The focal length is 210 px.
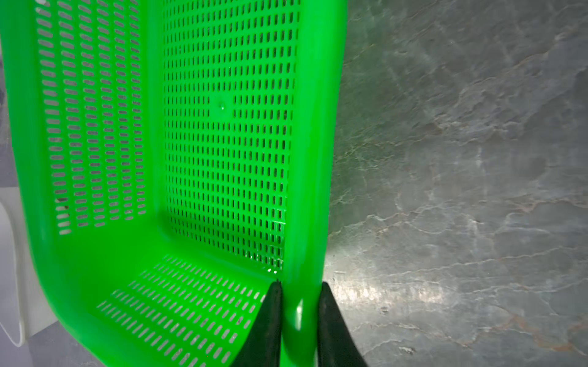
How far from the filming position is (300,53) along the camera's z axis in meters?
0.07

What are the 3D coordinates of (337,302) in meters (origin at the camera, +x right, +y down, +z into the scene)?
(0.035, 0.102, 0.179)

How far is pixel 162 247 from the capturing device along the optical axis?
231mm

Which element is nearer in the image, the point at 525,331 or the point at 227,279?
the point at 525,331

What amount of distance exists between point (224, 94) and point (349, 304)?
0.668 ft

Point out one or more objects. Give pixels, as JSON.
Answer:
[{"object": "green basket", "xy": [318, 158]}]

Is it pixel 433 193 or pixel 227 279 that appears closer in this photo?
pixel 433 193

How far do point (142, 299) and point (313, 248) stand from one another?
19.5 cm

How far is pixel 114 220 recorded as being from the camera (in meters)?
0.20

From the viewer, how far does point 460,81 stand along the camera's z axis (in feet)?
0.43

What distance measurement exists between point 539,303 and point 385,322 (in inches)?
3.74

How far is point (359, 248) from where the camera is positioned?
16.8 centimetres

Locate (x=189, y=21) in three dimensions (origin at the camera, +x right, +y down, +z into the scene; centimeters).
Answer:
(-10.1, -13.6, 19.3)

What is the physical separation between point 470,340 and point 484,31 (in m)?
0.19

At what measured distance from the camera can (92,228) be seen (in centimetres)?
18.8

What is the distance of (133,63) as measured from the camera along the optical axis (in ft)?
0.65

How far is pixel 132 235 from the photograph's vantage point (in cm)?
21.4
